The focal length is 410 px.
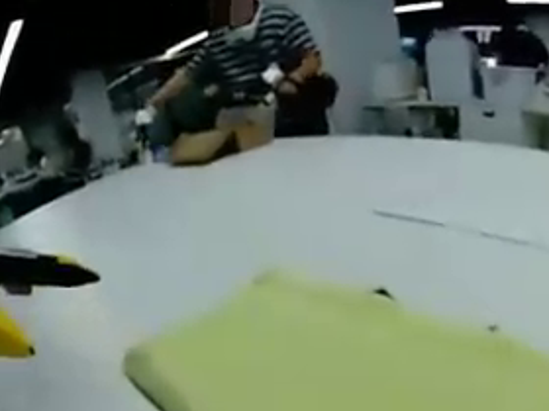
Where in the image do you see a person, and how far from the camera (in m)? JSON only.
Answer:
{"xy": [238, 53], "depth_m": 1.672}

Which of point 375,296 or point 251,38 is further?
point 251,38

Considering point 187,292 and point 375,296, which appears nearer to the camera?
point 375,296

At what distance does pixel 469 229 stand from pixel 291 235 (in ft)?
0.812

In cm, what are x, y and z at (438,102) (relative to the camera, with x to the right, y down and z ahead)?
(97.8, -69.2, 242.5)

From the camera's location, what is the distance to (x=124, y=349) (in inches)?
15.47

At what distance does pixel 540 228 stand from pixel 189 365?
467 millimetres

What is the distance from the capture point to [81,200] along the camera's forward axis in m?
1.444

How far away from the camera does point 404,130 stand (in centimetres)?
319.6

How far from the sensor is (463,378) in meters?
0.250

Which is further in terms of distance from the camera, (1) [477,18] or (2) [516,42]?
(1) [477,18]

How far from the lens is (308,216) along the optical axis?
661 millimetres

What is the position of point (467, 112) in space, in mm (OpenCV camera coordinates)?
(1093, -608, 2246)

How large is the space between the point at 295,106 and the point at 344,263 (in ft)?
4.467

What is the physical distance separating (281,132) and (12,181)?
13.641ft

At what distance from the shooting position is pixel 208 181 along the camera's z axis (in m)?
1.115

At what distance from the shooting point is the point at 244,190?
0.914 metres

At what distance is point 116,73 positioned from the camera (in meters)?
5.221
